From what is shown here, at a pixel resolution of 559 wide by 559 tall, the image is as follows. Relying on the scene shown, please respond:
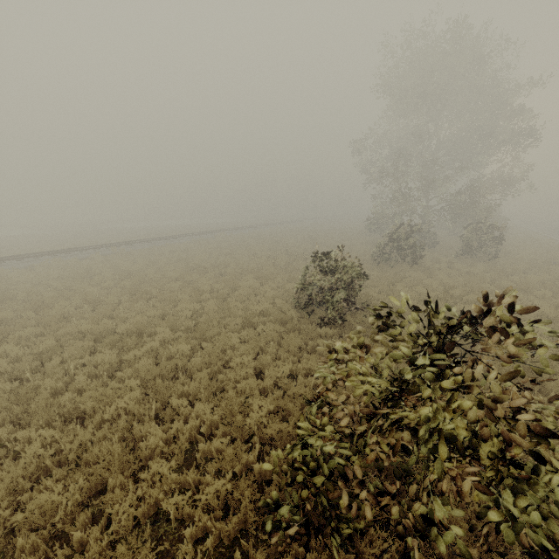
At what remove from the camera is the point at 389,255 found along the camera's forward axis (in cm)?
2044

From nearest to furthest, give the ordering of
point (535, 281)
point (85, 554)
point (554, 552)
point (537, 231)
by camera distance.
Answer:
1. point (554, 552)
2. point (85, 554)
3. point (535, 281)
4. point (537, 231)

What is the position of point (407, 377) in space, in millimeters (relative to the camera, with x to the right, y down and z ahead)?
(1194, 917, 2607)

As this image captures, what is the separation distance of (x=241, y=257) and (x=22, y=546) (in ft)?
66.3

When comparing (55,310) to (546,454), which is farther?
(55,310)

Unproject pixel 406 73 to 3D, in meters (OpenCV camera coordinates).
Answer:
(11.69, -18.93, 25.72)

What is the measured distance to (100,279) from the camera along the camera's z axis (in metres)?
16.7

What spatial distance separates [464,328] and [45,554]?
658cm

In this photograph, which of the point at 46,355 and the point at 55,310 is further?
the point at 55,310

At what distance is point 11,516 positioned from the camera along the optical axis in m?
4.36

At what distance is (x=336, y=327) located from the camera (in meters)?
10.6

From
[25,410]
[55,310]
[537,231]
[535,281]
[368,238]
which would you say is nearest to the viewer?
[25,410]

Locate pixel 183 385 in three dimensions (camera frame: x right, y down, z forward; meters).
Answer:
(-2.55, 2.83, 7.45)

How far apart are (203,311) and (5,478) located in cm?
802

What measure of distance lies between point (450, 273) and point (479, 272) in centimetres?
151

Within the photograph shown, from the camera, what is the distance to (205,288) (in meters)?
14.6

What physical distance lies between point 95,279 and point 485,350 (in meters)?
18.8

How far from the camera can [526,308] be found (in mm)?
2734

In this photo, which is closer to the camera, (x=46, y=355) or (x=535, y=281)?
(x=46, y=355)

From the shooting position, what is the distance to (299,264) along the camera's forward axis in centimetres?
1983

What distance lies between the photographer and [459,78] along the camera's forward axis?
22.5 metres

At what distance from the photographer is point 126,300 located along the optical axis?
44.5 feet

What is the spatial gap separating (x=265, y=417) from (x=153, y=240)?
95.0 ft
